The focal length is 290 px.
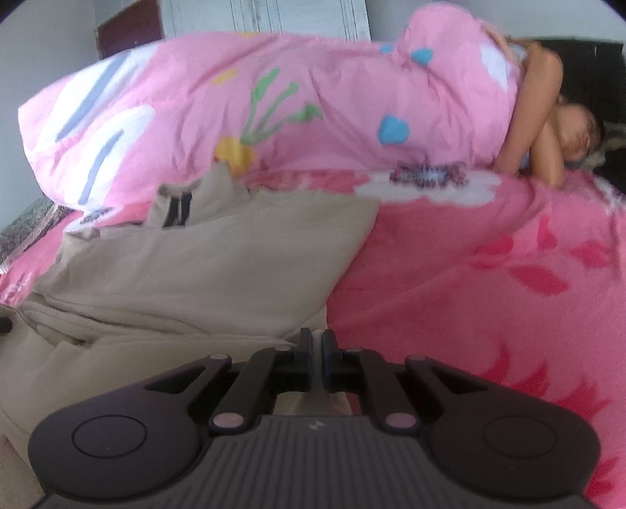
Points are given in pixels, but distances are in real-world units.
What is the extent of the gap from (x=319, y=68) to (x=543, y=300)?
1.309 feet

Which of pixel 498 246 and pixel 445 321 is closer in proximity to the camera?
pixel 445 321

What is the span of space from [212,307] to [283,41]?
57.2 cm

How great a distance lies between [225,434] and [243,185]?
1.083 ft

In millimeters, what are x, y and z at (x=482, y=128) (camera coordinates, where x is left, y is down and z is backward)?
(-251, -206, -343)

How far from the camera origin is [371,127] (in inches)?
14.31

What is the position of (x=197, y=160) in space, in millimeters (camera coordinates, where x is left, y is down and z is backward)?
(201, -185, -453)

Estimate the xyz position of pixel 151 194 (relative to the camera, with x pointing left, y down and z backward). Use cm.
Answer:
(32.5, -14.6, -50.4)

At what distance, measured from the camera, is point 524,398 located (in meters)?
0.055

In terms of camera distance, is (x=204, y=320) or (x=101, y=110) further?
(x=101, y=110)

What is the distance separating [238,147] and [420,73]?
313 mm

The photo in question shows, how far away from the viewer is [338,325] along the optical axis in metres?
0.174

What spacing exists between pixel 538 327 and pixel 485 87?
36.4 centimetres

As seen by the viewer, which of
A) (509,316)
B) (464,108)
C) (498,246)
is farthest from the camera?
(464,108)

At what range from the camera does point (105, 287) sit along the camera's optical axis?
0.777 ft

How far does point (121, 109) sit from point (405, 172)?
23.21 inches

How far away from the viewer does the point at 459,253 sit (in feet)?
0.701

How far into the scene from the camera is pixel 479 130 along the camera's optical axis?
1.135 ft

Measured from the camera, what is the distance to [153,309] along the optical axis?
0.172 m

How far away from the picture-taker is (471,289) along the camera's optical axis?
18.1 centimetres

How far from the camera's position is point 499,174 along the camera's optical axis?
0.362 meters

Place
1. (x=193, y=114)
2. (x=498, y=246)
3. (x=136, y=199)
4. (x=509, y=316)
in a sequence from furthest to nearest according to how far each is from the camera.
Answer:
(x=136, y=199) → (x=193, y=114) → (x=498, y=246) → (x=509, y=316)

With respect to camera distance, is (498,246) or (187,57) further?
(187,57)
